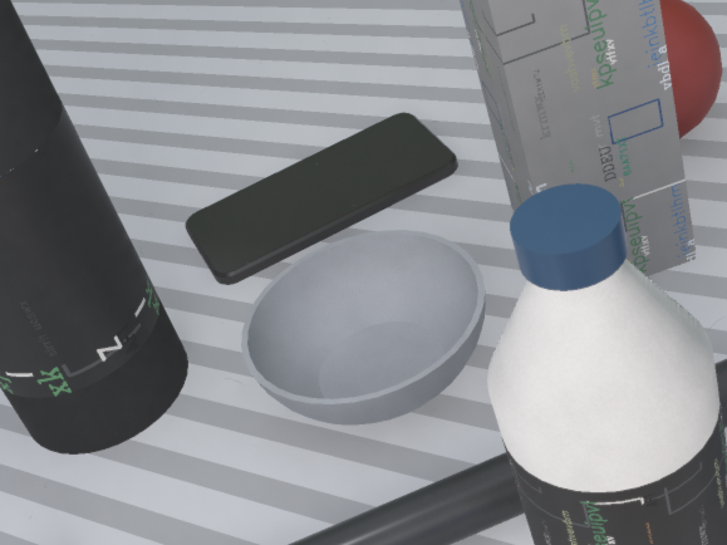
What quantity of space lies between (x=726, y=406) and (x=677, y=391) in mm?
154

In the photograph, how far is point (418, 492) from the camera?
0.500 metres

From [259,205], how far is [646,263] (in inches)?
8.98

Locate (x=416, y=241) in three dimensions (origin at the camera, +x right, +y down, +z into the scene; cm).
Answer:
(2.5, -1.5, 60.2)

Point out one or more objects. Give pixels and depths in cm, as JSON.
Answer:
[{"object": "bowl", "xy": [366, 327], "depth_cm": 61.5}, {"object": "bottle", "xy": [609, 404], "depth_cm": 35.2}, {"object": "phone", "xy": [318, 197], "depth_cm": 70.2}]

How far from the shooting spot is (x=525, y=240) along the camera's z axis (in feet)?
1.122

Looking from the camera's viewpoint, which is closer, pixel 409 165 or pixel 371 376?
pixel 371 376

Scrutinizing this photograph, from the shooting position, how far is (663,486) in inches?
14.44

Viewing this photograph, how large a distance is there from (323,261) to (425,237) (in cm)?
5.2

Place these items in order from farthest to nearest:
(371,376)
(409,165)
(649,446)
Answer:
(409,165) → (371,376) → (649,446)

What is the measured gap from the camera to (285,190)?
71.7cm

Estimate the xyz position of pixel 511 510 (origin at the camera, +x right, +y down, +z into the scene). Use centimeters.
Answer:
(5.7, 9.2, 49.5)

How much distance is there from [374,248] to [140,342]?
120 millimetres

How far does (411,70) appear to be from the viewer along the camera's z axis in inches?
31.29

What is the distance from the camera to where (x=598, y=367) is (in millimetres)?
350

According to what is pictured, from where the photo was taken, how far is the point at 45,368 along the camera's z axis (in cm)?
57.1

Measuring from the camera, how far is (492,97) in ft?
1.877
